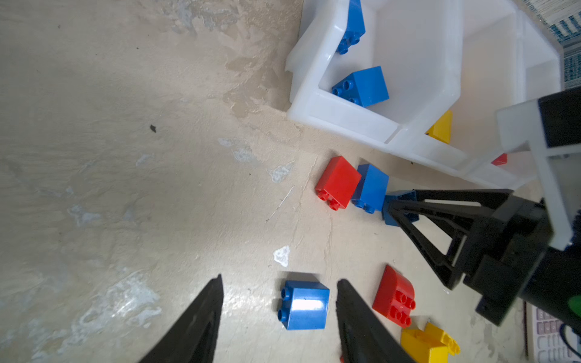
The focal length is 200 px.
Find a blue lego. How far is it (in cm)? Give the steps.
Pixel: (305, 296)
Edge pixels: (282, 303), (327, 309)
Span in pixels = √((327 - 282)² + (309 - 303)²) = 45 px
Physical span ≈ 4.2 cm
Distance = focal length · physical span / span in pixels = 200 · 4.2 / 45 = 18.7 cm
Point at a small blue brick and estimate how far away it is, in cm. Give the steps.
Pixel: (368, 198)
Edge pixels: (365, 210), (374, 166)
Span in pixels = √((374 - 365)² + (210 - 166)²) = 45 px
Physical span ≈ 4.5 cm
Distance = focal length · physical span / span in pixels = 200 · 4.5 / 45 = 20.0 cm
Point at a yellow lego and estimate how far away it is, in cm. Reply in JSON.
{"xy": [440, 131], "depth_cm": 23.6}
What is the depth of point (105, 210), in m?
0.137
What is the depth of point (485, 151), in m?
0.230
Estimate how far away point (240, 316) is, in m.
0.168
